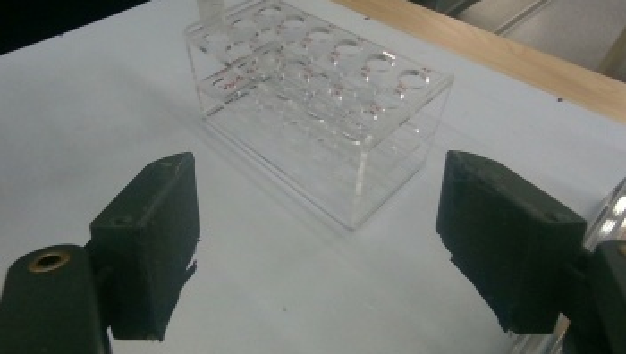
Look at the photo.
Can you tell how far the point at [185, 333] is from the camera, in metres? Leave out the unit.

0.193

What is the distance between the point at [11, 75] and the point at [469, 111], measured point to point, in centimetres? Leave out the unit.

39.7

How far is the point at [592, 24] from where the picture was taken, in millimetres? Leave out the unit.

1908

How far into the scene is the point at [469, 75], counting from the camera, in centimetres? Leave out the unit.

35.0

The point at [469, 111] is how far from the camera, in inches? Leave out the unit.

12.5

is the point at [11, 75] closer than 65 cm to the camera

yes

